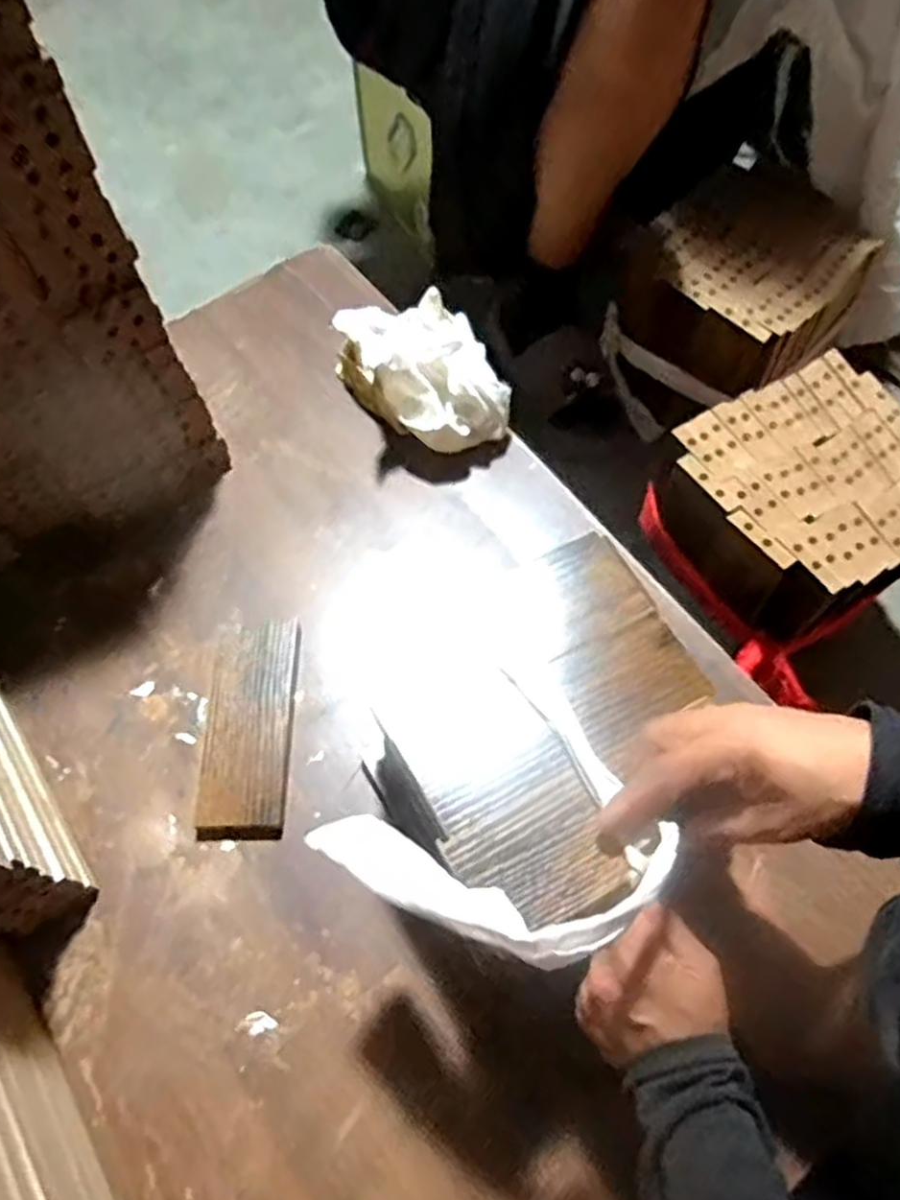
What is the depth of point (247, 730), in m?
0.588
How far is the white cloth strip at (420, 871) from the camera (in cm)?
39.5
